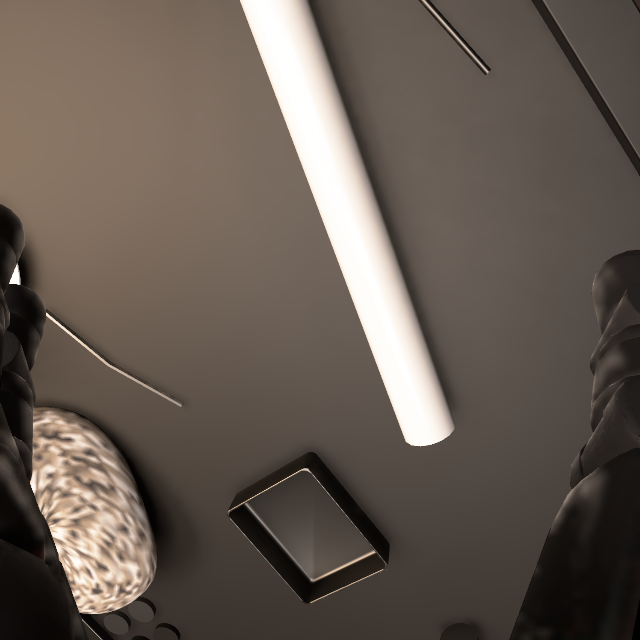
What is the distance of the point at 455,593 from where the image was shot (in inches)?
26.12

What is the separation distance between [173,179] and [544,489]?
487 mm

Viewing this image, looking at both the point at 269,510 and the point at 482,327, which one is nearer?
the point at 482,327

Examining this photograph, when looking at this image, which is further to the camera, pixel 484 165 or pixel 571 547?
pixel 484 165

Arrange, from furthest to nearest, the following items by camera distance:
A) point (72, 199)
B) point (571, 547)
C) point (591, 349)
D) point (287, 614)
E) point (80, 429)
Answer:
point (287, 614)
point (80, 429)
point (72, 199)
point (591, 349)
point (571, 547)

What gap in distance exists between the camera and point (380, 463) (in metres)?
0.621

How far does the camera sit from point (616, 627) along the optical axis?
0.062 metres

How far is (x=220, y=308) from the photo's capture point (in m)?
0.592

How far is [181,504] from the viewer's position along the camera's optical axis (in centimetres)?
69.2

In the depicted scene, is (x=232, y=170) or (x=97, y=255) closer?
(x=232, y=170)

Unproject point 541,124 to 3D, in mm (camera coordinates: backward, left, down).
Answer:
(-480, -184, -163)

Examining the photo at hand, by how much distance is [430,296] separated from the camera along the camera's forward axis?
54.8 cm

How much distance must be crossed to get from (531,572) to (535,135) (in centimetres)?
46.1

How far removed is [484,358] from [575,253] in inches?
4.99

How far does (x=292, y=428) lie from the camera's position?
2.055 feet

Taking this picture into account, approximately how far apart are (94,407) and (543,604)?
0.665 m

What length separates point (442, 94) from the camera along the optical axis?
1.593ft

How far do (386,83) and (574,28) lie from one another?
0.147 metres

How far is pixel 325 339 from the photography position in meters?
0.583

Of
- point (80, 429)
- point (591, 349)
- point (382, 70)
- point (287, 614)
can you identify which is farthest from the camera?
point (287, 614)

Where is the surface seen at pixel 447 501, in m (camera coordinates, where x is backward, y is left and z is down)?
(-0.623, -0.138, 0.196)

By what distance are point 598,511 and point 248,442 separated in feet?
1.932

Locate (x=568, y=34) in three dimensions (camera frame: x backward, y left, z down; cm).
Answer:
(-42.8, -18.5, -21.2)
